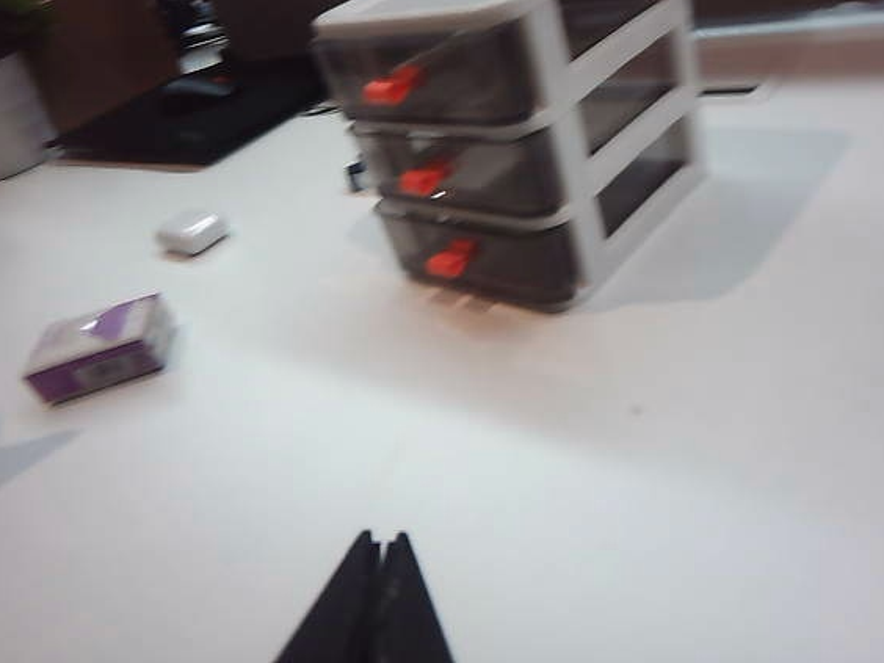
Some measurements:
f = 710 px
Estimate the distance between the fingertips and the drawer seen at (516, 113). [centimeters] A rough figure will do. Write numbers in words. Twenty-five centimetres.
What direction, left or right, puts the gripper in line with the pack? Left.
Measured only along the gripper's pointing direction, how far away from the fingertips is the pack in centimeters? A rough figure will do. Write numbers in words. Twenty-seven centimetres.
